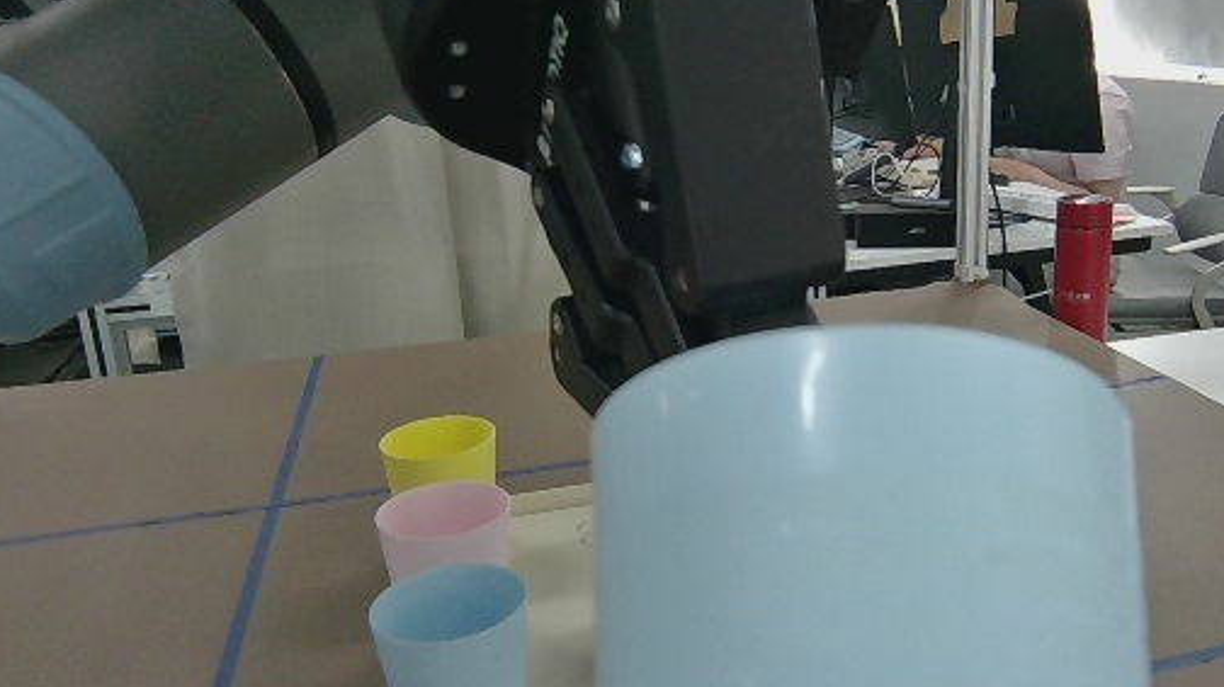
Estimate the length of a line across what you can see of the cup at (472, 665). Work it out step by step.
Actual size ≈ 6.7 cm
Edges: (382, 665), (525, 665)
Size in pixels = 525 - 382 = 143 px
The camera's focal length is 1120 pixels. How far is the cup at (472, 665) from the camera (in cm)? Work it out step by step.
Depth = focal length × actual size / size in pixels = 1120 × 6.7 / 143 = 52.5 cm
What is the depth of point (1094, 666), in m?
0.137
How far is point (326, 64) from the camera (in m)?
0.323
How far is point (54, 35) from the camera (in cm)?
29.5
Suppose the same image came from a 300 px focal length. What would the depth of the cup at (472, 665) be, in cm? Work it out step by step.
Depth = focal length × actual size / size in pixels = 300 × 6.7 / 143 = 14.1 cm
